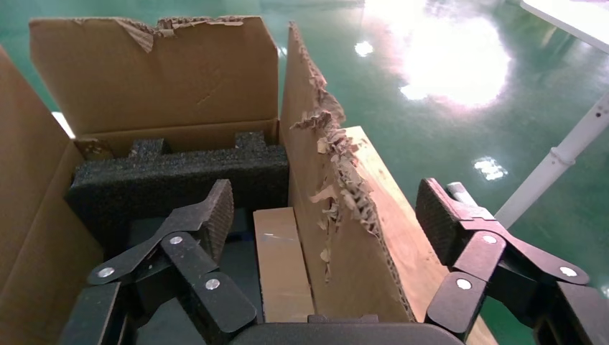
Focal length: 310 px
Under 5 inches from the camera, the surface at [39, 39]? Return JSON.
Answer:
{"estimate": false}
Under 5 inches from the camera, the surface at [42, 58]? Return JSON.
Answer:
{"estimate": false}
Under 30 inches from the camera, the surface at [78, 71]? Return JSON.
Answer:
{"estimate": true}
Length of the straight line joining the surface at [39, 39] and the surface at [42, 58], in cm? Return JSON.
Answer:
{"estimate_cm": 2.0}
